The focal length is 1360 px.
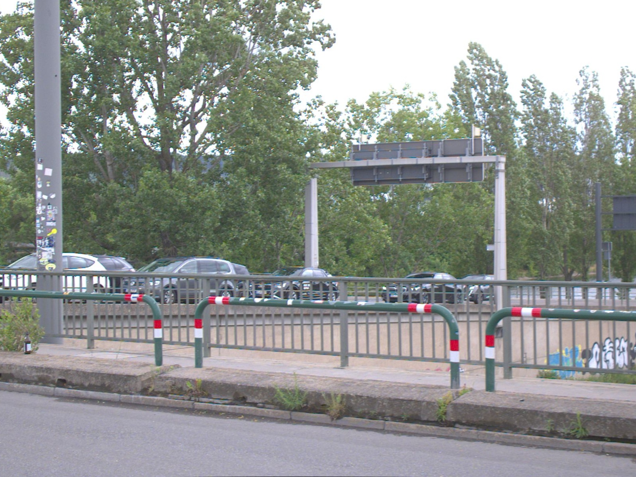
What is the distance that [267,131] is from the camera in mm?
62731

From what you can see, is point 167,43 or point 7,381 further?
point 167,43

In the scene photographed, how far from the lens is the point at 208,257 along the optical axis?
6372 cm

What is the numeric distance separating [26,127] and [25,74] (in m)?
7.28

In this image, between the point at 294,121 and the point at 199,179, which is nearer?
the point at 199,179

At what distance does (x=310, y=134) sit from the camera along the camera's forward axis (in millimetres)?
64514

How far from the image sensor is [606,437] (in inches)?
398

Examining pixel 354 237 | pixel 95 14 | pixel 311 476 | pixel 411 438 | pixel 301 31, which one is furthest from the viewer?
pixel 354 237

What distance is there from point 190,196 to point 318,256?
368 inches

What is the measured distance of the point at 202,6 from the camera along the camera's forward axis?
2821 inches

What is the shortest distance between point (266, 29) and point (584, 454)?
56.4 metres

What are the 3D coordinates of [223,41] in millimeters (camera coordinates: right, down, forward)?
(-4264, -8848, 61491)

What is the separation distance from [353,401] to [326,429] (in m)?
0.34

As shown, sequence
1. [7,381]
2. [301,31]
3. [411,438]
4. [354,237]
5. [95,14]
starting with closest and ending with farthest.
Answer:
[411,438]
[7,381]
[95,14]
[301,31]
[354,237]

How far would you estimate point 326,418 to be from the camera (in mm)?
11806

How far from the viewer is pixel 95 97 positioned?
64.1 metres

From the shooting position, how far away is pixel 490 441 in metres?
10.7

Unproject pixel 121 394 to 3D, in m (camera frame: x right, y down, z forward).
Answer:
(-1.93, 1.52, 13.34)

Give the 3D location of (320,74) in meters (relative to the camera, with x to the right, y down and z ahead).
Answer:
(0.10, -7.70, 64.42)

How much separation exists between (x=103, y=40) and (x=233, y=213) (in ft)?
32.3

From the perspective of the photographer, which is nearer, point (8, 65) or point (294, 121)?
point (8, 65)

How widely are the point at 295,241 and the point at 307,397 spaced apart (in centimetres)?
6217

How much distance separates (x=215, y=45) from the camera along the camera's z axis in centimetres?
6212
